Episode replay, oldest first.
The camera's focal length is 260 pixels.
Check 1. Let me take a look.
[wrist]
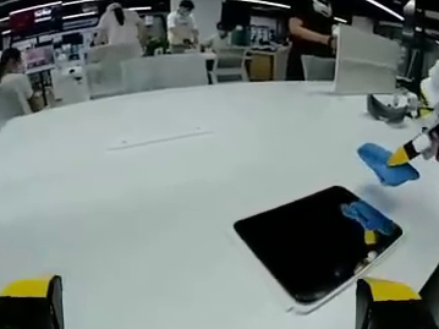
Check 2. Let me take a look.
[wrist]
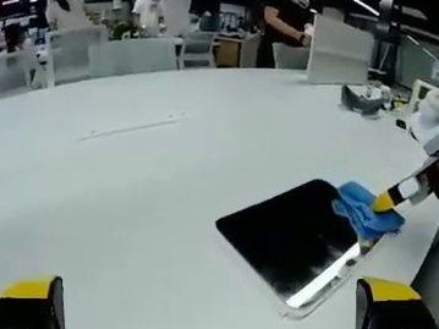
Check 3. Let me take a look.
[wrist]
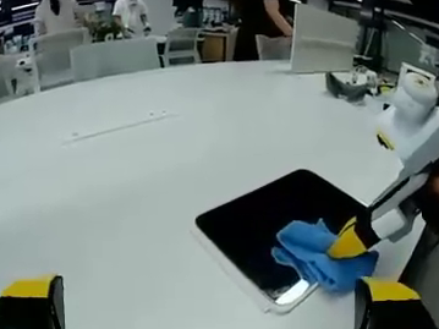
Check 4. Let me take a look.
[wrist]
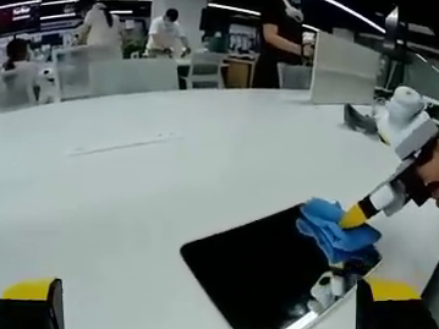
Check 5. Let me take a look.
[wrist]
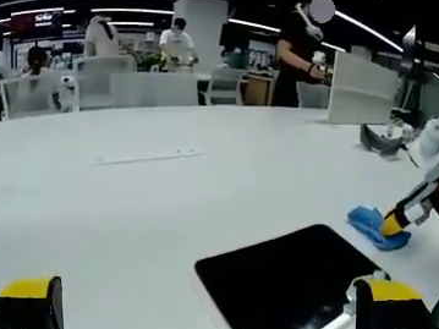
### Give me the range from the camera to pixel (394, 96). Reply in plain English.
The depth is 56.6 inches.

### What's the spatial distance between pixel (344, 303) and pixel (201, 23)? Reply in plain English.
My estimate is 219.8 inches.

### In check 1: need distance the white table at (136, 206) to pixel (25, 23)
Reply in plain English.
Best guess: 112.3 inches.

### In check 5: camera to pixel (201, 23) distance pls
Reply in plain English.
It's roughly 191.3 inches from the lens.

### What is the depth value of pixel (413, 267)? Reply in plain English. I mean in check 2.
Its depth is about 10.9 inches.

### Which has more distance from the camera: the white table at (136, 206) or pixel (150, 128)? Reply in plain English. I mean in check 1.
Farther: pixel (150, 128)

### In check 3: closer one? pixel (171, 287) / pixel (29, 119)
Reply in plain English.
I'd say pixel (171, 287).

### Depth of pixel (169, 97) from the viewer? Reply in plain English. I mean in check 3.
About 32.3 inches from the camera.

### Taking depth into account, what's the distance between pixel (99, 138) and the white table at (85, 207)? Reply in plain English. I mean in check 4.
Around 12.6 inches, point to point.

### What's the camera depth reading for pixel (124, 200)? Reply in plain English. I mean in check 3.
That's 14.5 inches.

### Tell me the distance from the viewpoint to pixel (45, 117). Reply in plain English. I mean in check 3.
It's 26.8 inches away.

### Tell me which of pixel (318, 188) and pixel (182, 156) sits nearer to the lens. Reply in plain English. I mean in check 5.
Pixel (318, 188), it seems.

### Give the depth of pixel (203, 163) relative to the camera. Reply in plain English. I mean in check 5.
Maybe 24.6 inches.

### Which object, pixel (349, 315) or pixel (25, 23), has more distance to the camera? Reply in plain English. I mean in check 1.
That would be pixel (25, 23).

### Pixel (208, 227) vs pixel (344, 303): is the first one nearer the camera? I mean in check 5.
no

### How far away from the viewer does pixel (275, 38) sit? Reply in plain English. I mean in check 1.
208.3 inches or so.

